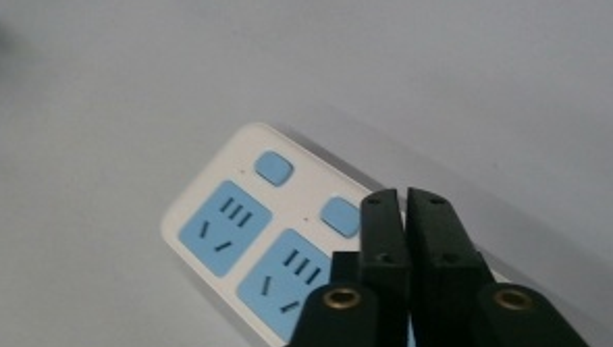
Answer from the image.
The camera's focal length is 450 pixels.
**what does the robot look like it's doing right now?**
The closed gripper is over a power strip, possibly about to press one of its blue buttons.

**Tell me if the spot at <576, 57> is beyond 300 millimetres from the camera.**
Nope

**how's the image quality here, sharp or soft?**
A bit soft and dim

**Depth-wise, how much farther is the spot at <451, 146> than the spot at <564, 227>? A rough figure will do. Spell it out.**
Thirty-five millimetres

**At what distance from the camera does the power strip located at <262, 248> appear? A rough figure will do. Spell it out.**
One hundred eighty-five millimetres

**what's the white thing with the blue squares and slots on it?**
It's a power strip with blue outlet panels.

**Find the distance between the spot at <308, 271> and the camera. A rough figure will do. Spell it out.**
One hundred seventy-three millimetres

